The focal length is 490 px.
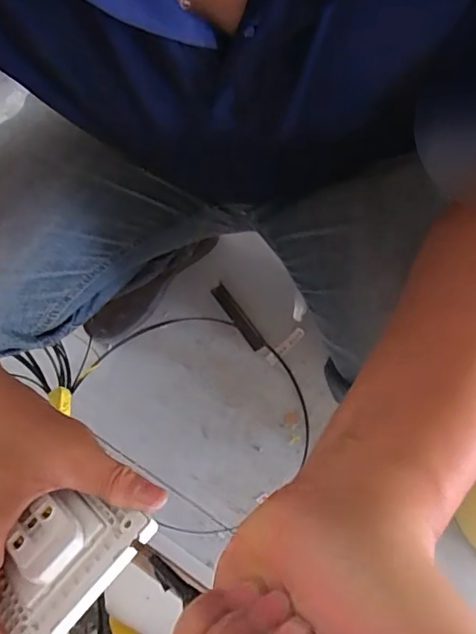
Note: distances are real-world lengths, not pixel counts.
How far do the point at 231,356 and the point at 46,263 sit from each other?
365 mm

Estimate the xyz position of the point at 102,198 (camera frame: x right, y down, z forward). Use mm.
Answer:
(-122, -107, 444)

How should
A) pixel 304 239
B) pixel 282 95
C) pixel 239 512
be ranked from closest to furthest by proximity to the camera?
pixel 282 95
pixel 304 239
pixel 239 512

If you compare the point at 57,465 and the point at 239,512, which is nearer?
the point at 57,465

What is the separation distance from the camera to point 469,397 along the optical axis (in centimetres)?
20.1

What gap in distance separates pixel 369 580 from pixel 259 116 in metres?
0.230

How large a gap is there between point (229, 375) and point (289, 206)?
0.314 m

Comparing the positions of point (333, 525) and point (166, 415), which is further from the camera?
point (166, 415)

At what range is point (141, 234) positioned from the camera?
475 mm

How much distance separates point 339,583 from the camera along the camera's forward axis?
0.485 feet

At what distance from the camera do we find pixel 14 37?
0.250 m

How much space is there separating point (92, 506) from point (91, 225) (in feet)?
0.831

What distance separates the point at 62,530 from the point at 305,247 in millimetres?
303

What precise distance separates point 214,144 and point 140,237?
0.587 feet

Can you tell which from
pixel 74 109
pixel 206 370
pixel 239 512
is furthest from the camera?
pixel 206 370

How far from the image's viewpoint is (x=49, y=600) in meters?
0.242

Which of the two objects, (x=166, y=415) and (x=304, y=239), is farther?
(x=166, y=415)

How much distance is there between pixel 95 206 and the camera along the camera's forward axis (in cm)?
43.9

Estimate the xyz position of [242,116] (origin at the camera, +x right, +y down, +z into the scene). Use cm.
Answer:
(0.2, -11.2, 27.6)

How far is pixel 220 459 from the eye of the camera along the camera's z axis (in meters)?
0.667

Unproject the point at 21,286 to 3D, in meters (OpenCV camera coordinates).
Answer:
(-0.175, -0.025, 0.399)

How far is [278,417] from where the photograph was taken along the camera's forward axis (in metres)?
0.685

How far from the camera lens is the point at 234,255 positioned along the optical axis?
792 mm
